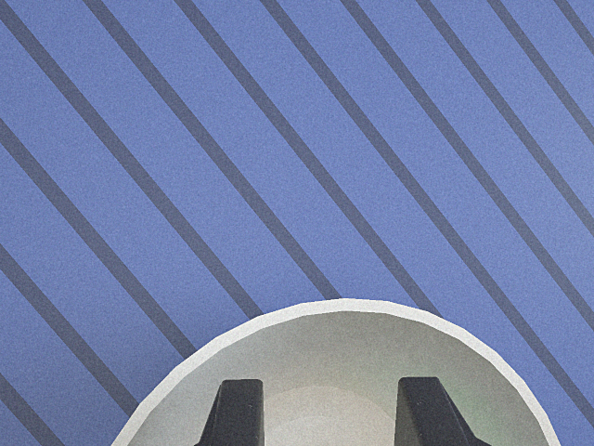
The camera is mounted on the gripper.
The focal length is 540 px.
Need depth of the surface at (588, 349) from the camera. Approximately 8 inches
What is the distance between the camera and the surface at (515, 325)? Approximately 7 inches
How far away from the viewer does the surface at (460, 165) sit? Approximately 7 inches
